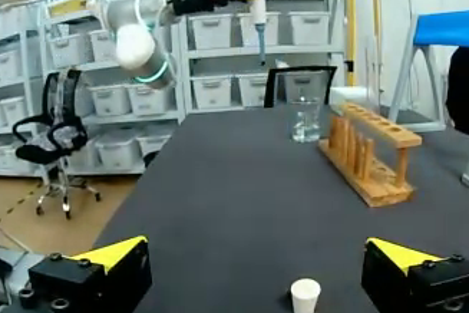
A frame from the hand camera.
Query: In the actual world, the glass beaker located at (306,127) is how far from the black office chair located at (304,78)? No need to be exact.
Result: Approximately 1.10 m
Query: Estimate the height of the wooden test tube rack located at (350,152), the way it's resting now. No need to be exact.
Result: Approximately 0.08 m
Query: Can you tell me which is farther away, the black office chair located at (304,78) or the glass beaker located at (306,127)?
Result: The black office chair
